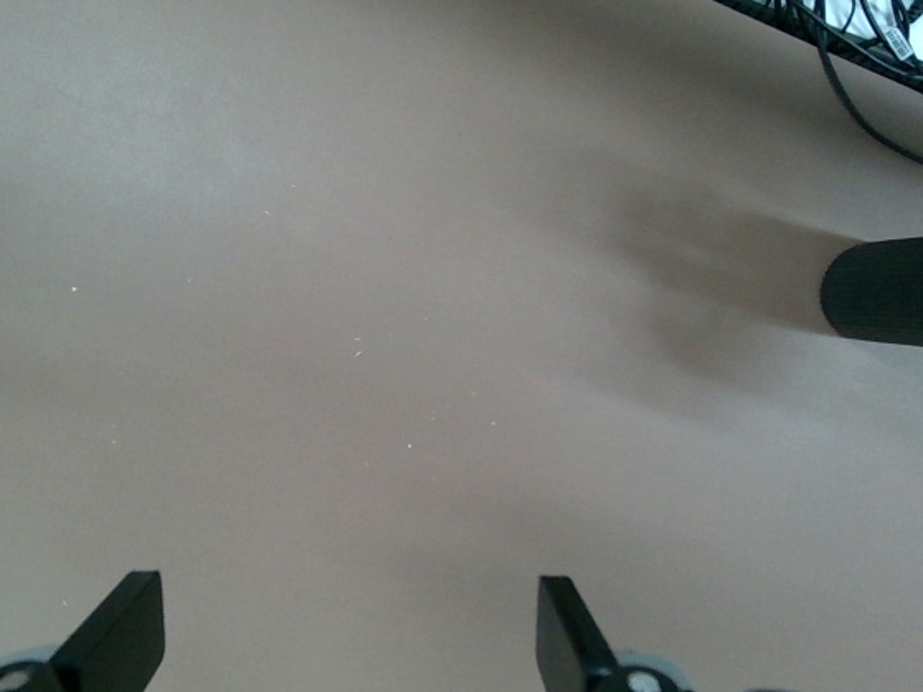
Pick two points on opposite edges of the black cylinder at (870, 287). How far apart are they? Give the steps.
Real size ≈ 8.7 cm
Edge pixels: (870, 243), (870, 341)
Apparent size = 341 − 243 = 98 px
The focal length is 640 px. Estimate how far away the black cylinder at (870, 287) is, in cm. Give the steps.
Distance = focal length × real size ÷ apparent size = 640 × 8.7 ÷ 98 = 56.8 cm
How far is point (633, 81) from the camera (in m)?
0.587
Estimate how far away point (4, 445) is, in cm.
60.1
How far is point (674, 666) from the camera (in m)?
0.659
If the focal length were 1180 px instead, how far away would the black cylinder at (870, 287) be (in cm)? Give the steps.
Distance = focal length × real size ÷ apparent size = 1180 × 8.7 ÷ 98 = 104.8 cm
